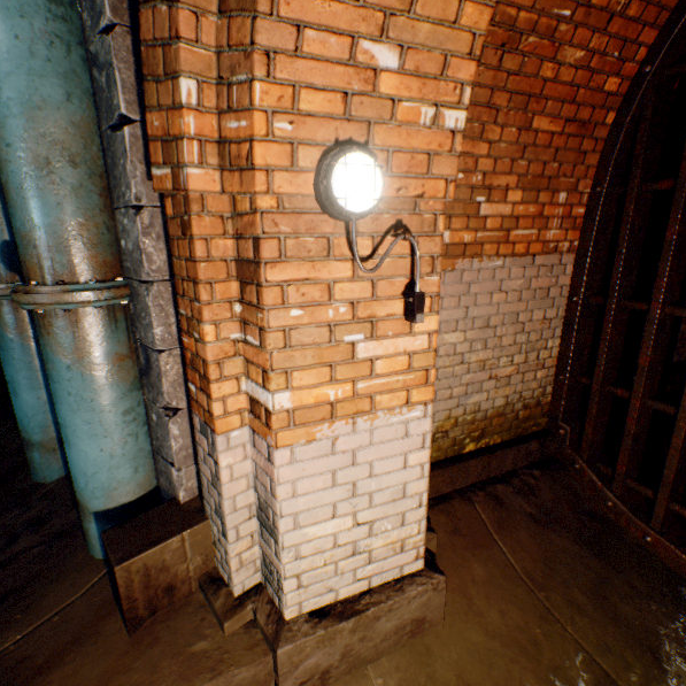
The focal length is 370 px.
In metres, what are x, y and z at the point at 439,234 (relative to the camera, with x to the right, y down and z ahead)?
(0.45, -0.50, 1.71)

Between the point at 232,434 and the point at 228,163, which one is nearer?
the point at 228,163

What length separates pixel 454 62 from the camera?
140 cm

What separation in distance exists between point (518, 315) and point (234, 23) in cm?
269

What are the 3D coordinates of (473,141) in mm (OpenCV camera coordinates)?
(838, -1288, 2341)

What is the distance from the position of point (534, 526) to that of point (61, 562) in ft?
11.4

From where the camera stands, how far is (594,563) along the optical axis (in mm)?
2749

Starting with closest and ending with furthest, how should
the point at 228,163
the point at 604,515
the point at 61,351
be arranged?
1. the point at 228,163
2. the point at 61,351
3. the point at 604,515

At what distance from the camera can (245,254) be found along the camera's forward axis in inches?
61.0

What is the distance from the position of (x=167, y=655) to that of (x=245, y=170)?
233cm

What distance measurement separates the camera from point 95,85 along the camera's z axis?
1.87 m

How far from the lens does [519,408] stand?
334cm

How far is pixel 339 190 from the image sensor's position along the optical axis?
132 centimetres

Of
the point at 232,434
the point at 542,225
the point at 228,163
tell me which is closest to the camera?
the point at 228,163

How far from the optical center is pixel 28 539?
274 centimetres

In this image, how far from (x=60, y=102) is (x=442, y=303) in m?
2.47

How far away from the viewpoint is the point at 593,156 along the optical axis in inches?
110

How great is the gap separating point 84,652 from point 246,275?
7.28 ft

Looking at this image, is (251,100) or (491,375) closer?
(251,100)

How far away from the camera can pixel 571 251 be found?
10.0ft

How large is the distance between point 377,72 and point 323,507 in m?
1.90

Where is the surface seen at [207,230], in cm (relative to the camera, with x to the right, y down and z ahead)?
(-58, -48, 156)
